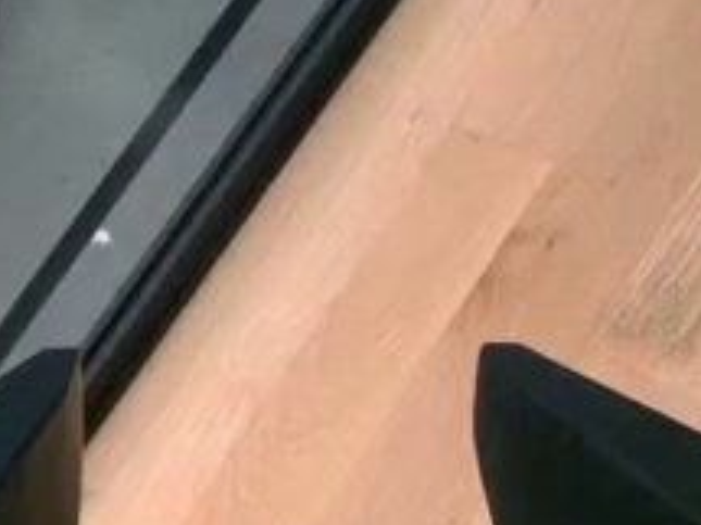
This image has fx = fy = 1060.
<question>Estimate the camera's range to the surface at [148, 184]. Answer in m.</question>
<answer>2.03 meters.</answer>
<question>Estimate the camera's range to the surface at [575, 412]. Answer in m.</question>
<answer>0.09 meters.</answer>
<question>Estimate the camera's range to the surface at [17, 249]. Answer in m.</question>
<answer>2.12 meters.</answer>
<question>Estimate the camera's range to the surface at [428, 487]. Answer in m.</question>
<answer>0.37 meters.</answer>
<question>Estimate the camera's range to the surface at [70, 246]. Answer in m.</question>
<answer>2.05 meters.</answer>
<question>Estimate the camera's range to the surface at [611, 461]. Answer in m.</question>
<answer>0.08 meters.</answer>
